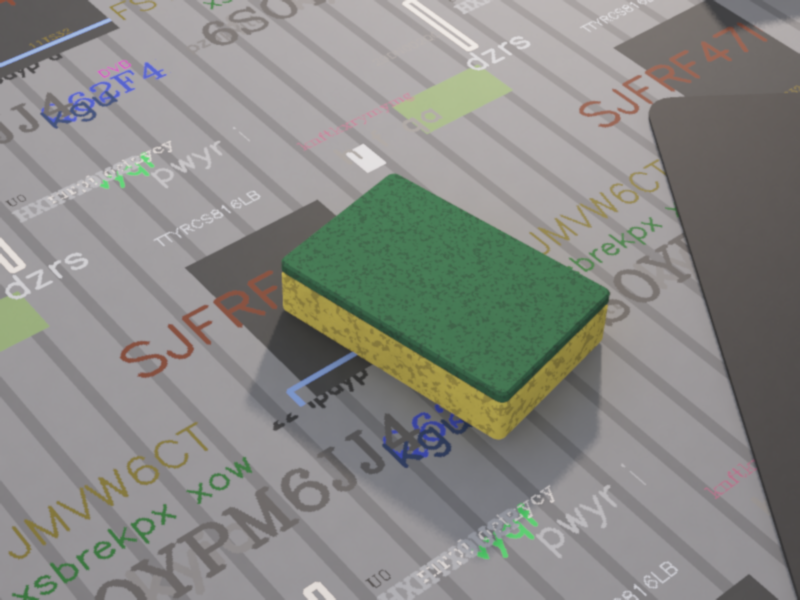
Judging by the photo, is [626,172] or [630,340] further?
[626,172]

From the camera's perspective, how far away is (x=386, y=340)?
60.6cm

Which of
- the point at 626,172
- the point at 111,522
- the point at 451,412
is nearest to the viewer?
the point at 111,522

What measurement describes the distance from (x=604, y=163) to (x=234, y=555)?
0.865ft

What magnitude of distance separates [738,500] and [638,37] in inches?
11.23

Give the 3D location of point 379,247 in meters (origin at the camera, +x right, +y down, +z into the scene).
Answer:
(-0.008, -0.021, 0.631)

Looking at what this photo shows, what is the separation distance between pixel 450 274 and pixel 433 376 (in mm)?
45

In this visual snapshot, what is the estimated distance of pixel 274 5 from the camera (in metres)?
0.79

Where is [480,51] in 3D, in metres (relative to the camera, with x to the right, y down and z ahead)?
(0.039, -0.121, 0.770)

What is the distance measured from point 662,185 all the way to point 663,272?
0.06 meters

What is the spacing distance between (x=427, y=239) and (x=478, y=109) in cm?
12.5

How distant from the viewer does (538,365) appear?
0.59m

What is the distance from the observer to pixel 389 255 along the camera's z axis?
0.63m

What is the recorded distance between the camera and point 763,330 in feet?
2.10

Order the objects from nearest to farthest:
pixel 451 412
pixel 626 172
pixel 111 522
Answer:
pixel 111 522, pixel 451 412, pixel 626 172

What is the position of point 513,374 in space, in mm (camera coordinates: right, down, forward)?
(42, 27, 584)

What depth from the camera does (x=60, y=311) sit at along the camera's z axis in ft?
2.10

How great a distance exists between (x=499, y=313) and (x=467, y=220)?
0.175ft

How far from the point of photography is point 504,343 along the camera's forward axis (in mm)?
595

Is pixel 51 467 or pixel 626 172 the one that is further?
pixel 626 172

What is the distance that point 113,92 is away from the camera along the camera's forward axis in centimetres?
74.1

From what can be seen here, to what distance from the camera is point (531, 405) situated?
604 millimetres

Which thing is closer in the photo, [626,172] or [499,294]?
[499,294]
